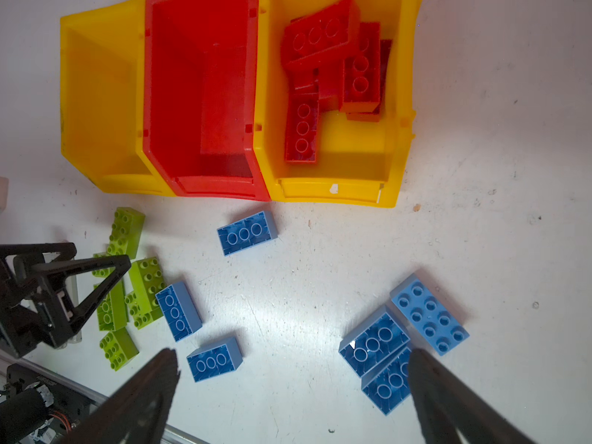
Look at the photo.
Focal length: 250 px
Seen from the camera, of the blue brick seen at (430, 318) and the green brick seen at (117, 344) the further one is the green brick.
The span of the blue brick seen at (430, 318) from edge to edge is 32 mm.
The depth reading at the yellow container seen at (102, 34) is 284 mm.
